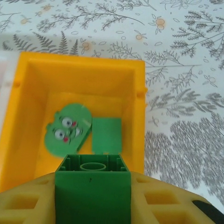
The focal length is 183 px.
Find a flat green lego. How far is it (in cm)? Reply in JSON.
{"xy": [107, 135], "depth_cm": 19.3}
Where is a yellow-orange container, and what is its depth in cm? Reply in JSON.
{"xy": [27, 93], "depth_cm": 17.7}
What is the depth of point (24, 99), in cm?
17.2
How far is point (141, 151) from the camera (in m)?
0.148
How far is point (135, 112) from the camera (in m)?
0.157
